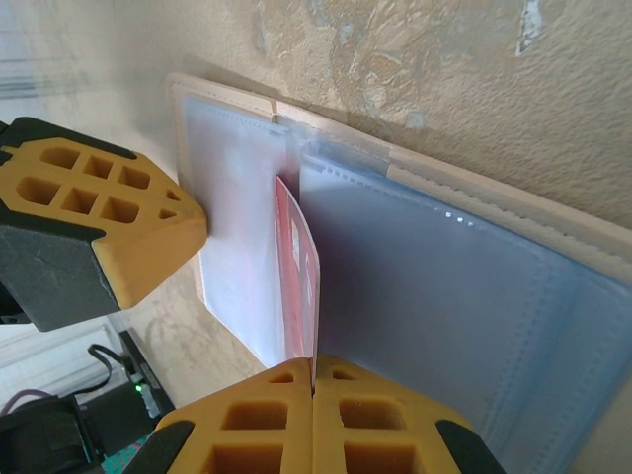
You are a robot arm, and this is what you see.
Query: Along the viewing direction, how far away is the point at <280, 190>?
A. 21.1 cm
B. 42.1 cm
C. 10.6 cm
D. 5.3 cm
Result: C
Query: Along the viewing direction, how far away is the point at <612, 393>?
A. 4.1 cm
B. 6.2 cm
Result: B
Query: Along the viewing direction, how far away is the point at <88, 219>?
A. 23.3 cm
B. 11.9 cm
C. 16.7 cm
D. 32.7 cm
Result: B
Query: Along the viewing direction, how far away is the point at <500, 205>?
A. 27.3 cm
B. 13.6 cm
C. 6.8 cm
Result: C
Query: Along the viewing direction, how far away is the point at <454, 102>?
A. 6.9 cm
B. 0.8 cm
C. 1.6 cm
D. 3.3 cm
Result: A
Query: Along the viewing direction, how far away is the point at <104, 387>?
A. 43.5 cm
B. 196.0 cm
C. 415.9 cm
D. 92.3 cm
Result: A
